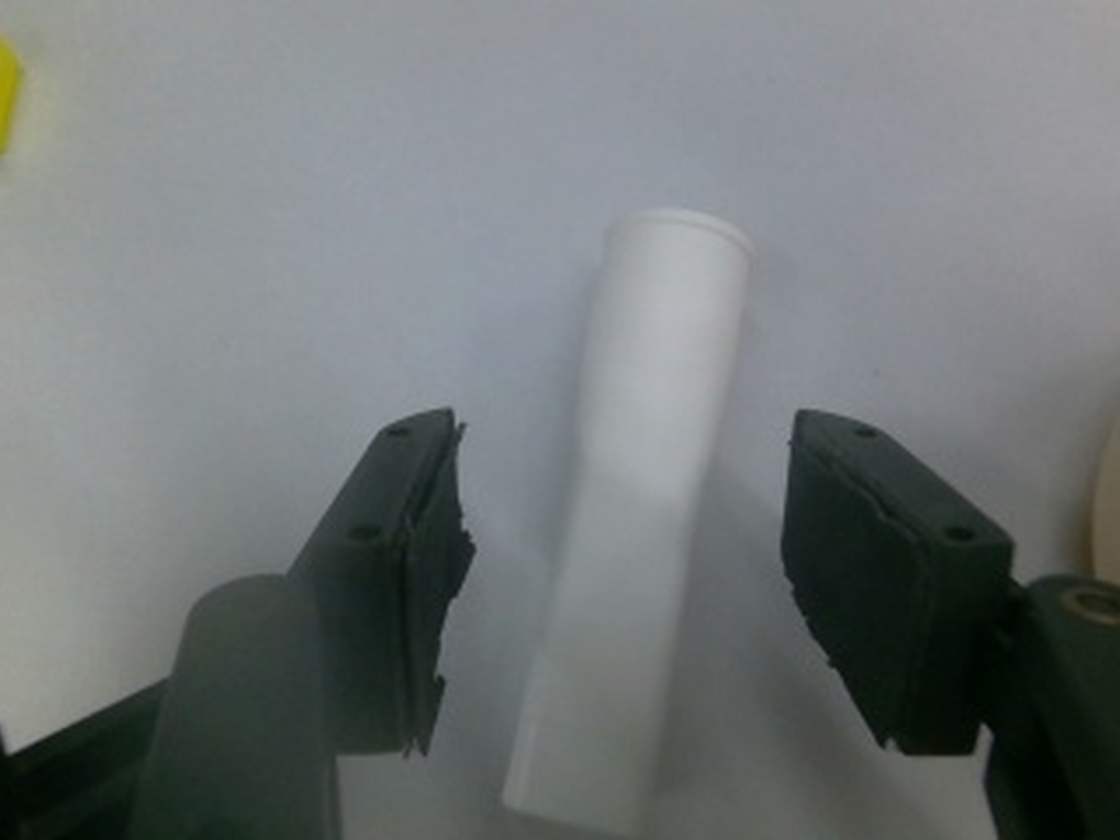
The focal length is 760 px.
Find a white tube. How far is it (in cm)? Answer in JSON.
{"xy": [673, 292], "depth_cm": 11.5}
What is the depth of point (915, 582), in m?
0.070
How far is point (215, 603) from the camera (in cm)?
6.5
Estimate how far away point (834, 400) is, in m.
0.132
